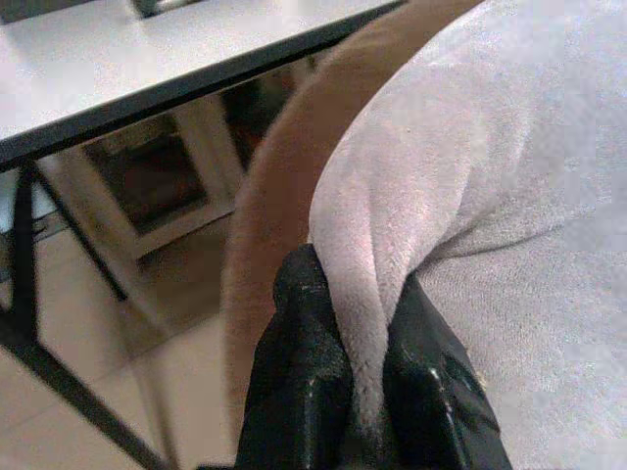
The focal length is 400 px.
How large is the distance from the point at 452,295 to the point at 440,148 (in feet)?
0.120

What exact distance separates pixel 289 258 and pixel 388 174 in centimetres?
2.5

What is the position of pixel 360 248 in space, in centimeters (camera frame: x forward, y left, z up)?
(6.9, -0.8, -0.2)

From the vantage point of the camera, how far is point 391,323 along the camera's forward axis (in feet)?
0.209

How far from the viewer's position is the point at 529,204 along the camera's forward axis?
0.103 metres

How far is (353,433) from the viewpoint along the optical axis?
0.061m

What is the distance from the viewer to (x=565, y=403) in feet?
0.300

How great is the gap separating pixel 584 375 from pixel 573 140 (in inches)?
2.32

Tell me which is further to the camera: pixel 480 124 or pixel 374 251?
pixel 480 124

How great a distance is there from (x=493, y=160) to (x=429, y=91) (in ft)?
0.071

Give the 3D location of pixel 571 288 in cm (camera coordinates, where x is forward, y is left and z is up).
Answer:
(10.2, -6.6, -1.4)

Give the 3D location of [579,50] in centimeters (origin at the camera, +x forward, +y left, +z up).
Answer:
(10.5, -6.9, 4.8)

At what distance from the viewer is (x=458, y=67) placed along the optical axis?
0.321 ft

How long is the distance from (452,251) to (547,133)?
0.039 metres

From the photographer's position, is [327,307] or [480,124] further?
[480,124]

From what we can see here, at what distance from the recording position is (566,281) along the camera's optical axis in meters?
0.103

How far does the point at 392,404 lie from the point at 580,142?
8.9cm

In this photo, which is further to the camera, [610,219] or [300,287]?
[610,219]

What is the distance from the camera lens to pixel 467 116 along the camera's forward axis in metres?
0.092

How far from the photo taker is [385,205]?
0.074 meters

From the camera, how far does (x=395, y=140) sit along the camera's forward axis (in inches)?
3.28
